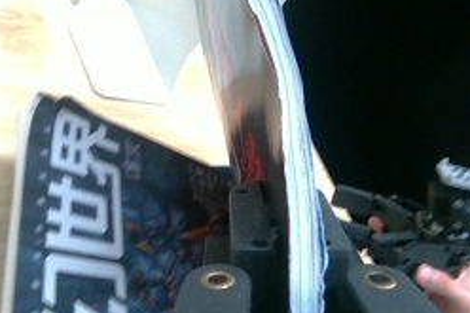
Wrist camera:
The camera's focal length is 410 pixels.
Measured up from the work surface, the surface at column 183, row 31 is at 4.6 cm.
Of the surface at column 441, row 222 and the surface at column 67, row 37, the surface at column 67, row 37 is lower.
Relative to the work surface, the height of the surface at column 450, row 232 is 14.0 cm.
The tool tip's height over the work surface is 16.5 cm.
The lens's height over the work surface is 22.6 cm.
